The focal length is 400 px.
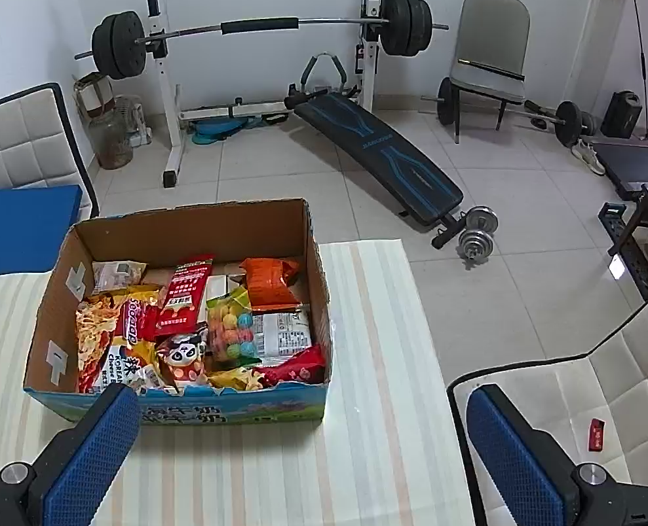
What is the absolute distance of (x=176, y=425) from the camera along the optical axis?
1.348 feet

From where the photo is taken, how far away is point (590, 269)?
1478mm

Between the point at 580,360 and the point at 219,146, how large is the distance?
181.5 cm

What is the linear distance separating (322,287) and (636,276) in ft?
5.74

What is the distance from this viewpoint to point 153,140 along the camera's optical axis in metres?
2.01

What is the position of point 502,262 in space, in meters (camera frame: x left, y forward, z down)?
(-0.709, 1.492, -0.006)

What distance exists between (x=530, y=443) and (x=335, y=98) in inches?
77.79

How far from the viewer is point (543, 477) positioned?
0.234 feet

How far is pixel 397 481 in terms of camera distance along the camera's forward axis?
0.38 meters

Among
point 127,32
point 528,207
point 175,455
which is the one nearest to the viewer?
point 175,455

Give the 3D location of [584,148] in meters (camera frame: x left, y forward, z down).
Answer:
(-1.587, 2.007, -0.698)

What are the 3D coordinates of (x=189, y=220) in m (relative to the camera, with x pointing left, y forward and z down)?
(0.169, 0.490, -0.054)

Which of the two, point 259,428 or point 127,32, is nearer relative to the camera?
point 259,428

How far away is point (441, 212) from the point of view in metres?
1.55

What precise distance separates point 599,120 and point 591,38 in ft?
2.24

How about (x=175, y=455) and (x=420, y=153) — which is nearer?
(x=175, y=455)

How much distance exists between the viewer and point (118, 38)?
130.0 centimetres

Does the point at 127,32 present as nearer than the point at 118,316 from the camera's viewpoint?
No

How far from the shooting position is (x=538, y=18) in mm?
1738

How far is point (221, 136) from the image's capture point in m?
1.99

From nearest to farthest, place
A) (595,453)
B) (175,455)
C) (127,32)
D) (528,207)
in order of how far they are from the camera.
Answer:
(175,455) → (595,453) → (127,32) → (528,207)

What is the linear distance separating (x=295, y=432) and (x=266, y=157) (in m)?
1.65

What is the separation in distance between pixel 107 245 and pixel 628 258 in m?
1.98
